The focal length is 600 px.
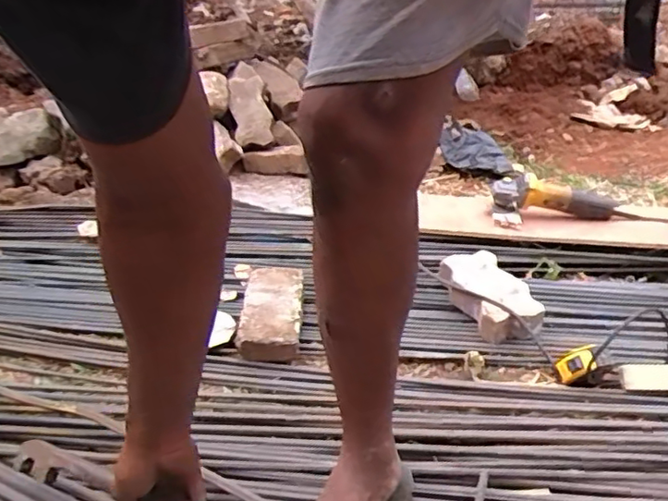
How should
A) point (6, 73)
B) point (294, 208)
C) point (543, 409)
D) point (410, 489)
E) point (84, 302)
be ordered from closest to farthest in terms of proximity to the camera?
point (410, 489) → point (543, 409) → point (84, 302) → point (294, 208) → point (6, 73)

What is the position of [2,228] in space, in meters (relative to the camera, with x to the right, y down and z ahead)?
(-0.820, -0.054, 1.489)

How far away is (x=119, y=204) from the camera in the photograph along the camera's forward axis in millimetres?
406

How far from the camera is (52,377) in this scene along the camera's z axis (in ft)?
3.46

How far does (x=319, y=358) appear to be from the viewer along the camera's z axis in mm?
1115

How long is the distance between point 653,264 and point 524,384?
0.53m

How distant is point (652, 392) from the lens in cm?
102.2

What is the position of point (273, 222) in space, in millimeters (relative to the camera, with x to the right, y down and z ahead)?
(-150, -69, 1483)

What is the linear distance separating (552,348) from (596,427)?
17.2 cm

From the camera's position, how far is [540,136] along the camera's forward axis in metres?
2.37

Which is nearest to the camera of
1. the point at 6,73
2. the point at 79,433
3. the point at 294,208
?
the point at 79,433

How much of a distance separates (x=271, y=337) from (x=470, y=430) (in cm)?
36.5

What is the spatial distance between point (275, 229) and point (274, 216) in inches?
2.35

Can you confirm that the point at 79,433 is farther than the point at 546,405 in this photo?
No

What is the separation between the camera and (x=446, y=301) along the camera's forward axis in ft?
3.83

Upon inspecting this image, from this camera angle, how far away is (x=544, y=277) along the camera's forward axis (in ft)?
4.33

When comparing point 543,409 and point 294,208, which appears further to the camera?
point 294,208

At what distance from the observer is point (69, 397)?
984 mm

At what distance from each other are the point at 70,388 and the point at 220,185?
0.73 m

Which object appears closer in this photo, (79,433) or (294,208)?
(79,433)

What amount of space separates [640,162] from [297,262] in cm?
151.1

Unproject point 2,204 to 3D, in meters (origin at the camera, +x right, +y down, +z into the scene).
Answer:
(-0.877, -0.121, 1.592)

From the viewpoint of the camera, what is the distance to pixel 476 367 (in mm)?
1074
